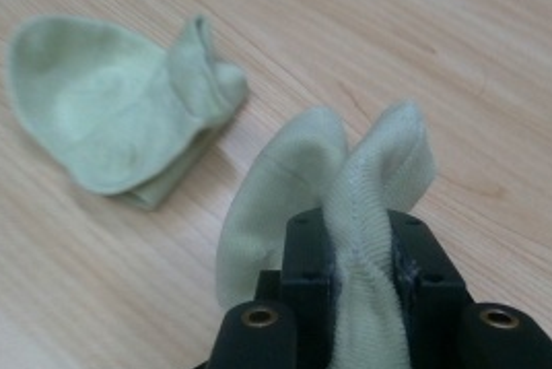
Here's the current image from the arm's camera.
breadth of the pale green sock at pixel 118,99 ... 9.3 centimeters
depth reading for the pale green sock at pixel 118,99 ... 21.1 centimeters
